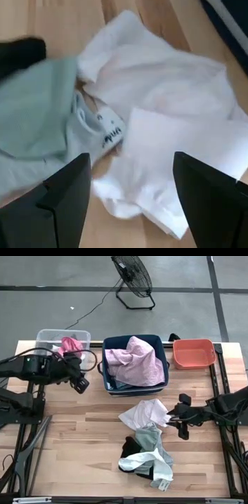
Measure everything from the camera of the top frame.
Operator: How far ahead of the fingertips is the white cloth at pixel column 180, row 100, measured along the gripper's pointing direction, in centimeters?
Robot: 10.2 centimeters
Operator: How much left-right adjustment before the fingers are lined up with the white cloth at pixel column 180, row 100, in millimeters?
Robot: 48 millimeters to the right
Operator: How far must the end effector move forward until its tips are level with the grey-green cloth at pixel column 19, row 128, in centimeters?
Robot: 7.9 centimeters
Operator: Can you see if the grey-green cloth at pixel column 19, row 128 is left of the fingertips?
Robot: yes
